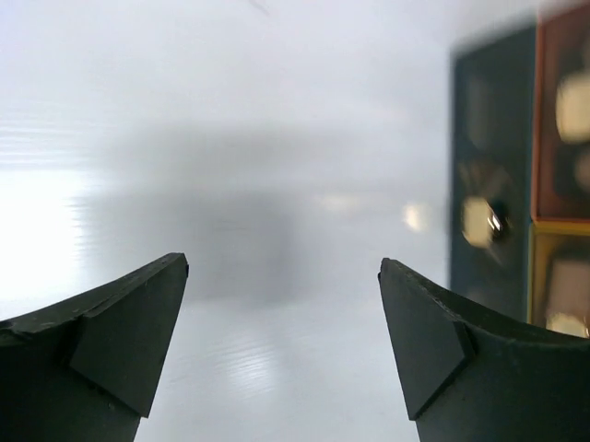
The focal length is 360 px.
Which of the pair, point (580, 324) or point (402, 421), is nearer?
point (580, 324)

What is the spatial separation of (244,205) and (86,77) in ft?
0.44

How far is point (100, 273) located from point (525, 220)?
1.100 feet

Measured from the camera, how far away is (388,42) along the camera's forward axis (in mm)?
325

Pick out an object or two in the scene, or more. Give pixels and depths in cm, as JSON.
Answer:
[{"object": "makeup", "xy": [573, 106], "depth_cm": 26.5}]

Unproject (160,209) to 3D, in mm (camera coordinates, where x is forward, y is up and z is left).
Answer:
(253, 10, 94)

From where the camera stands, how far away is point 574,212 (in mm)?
274

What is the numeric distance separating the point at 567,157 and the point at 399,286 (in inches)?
9.64

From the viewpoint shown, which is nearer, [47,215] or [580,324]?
[47,215]

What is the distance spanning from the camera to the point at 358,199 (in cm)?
32.1

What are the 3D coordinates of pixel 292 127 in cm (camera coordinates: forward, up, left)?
(29.1, 7.8, 0.2)

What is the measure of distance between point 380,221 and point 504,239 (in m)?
0.11

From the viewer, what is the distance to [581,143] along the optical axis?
0.874 ft

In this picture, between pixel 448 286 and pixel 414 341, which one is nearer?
pixel 414 341

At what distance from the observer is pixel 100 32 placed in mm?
232

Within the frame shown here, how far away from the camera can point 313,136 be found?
0.30 meters

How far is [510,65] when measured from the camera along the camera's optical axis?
0.31 meters

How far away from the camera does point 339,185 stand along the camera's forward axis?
1.023 ft
